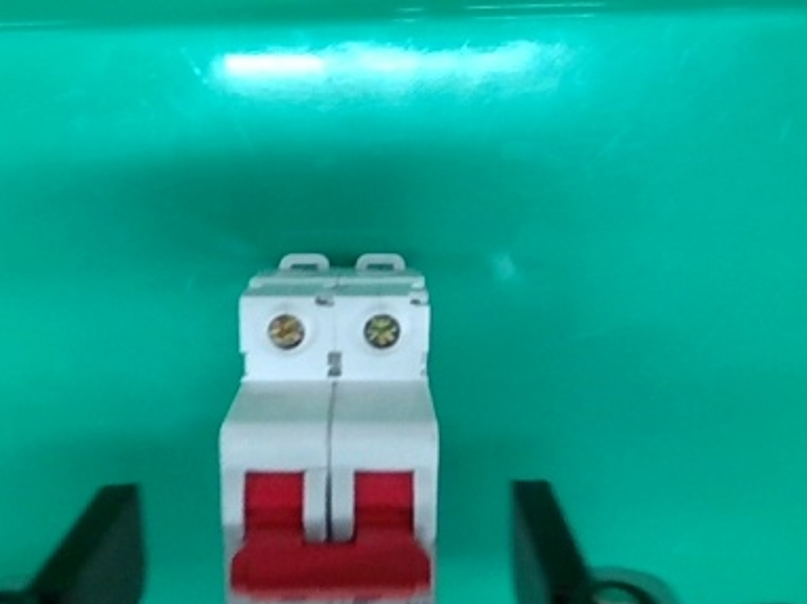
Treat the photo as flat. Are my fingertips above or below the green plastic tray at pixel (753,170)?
In the photo, the fingertips are below the green plastic tray at pixel (753,170).
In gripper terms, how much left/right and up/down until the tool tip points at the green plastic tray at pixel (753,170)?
9.9 cm to the right and 6.7 cm up, roughly.
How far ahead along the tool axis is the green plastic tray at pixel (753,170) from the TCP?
I'd say 3.4 cm.
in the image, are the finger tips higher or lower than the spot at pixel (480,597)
In the image, the finger tips appear higher than the spot at pixel (480,597).
